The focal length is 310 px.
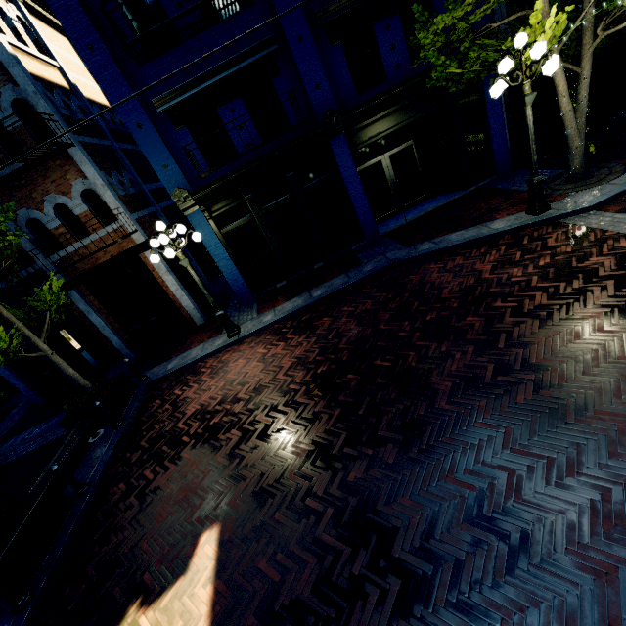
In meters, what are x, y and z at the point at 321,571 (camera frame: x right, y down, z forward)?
(0.09, 2.90, 3.51)

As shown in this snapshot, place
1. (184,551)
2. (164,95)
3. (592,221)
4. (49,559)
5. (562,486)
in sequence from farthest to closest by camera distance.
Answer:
(164,95) > (592,221) > (49,559) > (184,551) > (562,486)

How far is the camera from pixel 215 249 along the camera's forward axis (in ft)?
34.1

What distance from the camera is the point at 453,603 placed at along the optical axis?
2861 mm

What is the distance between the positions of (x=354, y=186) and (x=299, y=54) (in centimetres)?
381

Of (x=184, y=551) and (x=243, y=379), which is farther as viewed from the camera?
(x=243, y=379)

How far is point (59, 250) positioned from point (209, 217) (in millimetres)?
5075

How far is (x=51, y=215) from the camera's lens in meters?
9.62

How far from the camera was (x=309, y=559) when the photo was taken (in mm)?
3660

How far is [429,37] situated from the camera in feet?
21.4

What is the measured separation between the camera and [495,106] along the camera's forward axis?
989 centimetres

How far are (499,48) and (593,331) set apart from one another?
7321 mm

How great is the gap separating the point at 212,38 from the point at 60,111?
5.06m

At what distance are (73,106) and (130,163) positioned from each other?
8.37 feet

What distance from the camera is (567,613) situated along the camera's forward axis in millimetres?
2527

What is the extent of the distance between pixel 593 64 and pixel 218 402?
1541cm

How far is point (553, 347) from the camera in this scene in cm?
459

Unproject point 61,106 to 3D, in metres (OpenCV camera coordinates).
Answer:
(-7.49, -6.15, 9.31)

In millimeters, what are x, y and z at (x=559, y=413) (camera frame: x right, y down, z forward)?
(3005, 1220, 3809)

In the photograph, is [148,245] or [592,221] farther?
[148,245]

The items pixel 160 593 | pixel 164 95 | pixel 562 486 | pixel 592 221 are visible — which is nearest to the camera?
pixel 562 486

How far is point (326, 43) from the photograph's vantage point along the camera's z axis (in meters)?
8.82
